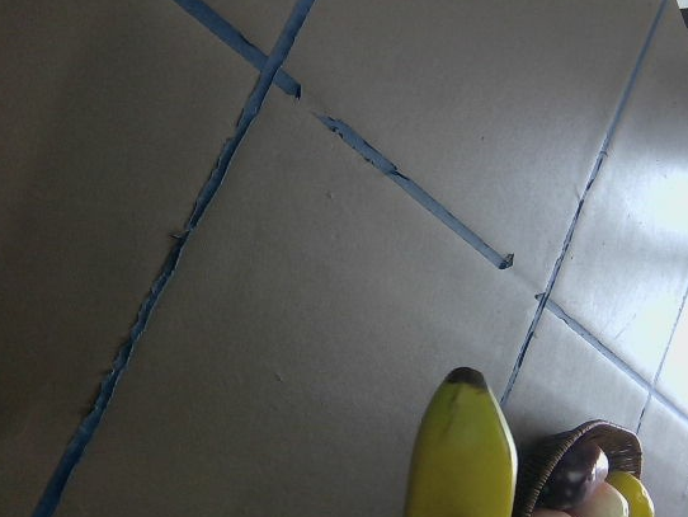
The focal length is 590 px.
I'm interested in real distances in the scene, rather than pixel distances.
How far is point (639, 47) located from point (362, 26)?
41.5 centimetres

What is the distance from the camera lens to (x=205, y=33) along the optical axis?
0.311m

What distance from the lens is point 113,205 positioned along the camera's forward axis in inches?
11.70

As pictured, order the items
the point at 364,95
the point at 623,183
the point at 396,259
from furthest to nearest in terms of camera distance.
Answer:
the point at 623,183
the point at 396,259
the point at 364,95

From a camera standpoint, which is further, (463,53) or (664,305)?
(664,305)

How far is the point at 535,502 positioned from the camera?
22.80 inches

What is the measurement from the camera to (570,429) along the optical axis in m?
0.702

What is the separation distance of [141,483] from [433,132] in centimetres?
30.8

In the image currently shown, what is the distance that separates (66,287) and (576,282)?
531 mm

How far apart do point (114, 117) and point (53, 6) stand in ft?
0.175

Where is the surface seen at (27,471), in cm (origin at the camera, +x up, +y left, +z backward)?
(-10.6, 15.7, -29.4)

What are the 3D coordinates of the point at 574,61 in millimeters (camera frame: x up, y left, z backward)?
(188, -220, -558)

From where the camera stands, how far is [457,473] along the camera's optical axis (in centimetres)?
17.0

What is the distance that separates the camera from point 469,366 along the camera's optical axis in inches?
21.13

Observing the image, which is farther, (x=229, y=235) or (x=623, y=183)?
(x=623, y=183)

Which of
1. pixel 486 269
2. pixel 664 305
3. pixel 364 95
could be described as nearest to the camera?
pixel 364 95

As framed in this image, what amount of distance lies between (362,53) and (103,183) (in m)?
0.188

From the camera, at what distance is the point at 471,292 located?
20.36 inches

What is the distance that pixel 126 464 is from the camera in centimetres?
32.9

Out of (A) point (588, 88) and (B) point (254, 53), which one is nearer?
(B) point (254, 53)

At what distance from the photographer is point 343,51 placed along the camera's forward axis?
14.73 inches

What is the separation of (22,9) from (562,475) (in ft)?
1.978

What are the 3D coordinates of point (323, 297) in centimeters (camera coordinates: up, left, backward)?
(-2.7, 1.4, -40.3)
